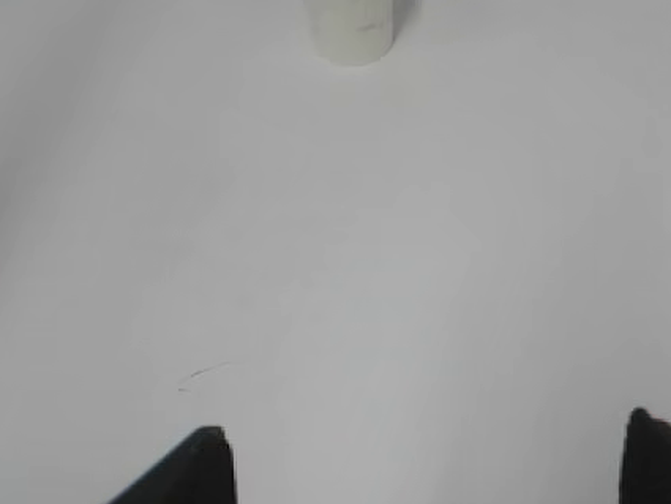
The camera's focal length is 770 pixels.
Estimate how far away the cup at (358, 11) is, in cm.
51.9
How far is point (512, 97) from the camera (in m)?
0.50
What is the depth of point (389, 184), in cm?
45.9
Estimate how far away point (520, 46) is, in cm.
52.7
